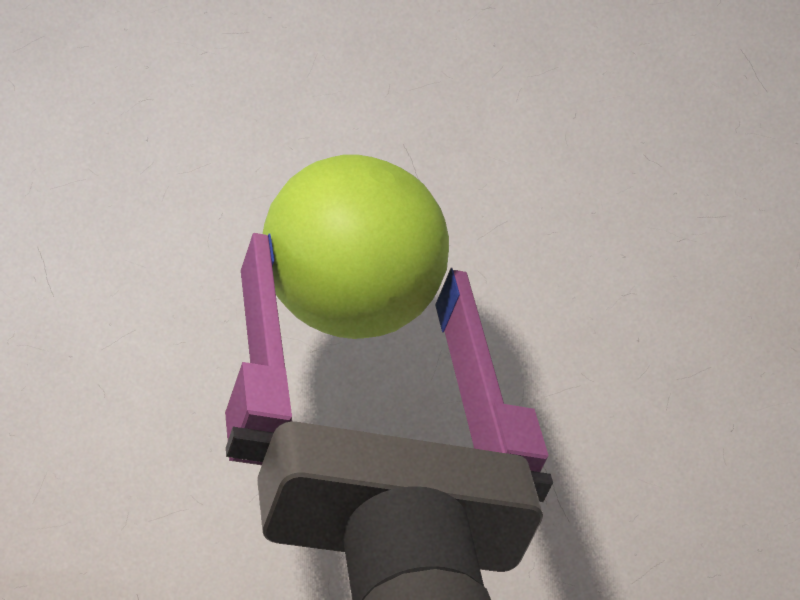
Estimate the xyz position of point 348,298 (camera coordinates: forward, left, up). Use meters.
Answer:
(0.683, 0.021, 0.001)

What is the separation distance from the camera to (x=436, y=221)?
0.699 metres

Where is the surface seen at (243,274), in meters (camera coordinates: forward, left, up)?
(0.693, 0.065, 0.011)

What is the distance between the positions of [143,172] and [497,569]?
1.173ft

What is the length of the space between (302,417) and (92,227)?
0.156 m

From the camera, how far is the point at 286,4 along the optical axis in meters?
0.937

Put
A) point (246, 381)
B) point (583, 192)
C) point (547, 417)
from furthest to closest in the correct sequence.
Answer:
point (583, 192)
point (547, 417)
point (246, 381)

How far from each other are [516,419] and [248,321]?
0.116m

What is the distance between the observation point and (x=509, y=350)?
0.824 meters

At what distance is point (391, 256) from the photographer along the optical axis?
0.679m

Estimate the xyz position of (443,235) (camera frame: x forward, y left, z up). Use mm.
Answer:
(702, -18, 27)

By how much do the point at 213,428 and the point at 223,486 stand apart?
0.031 metres

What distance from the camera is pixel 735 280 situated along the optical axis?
33.32 inches

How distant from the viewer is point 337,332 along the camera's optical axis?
0.701 metres

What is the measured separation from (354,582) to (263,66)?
0.423m

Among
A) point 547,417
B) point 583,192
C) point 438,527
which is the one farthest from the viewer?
point 583,192

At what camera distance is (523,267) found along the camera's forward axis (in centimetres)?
84.9

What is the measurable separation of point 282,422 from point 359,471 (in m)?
0.038

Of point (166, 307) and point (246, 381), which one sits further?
point (166, 307)

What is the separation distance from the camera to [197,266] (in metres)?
0.848

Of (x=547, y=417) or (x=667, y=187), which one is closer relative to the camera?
(x=547, y=417)

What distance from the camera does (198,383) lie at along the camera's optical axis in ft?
2.669
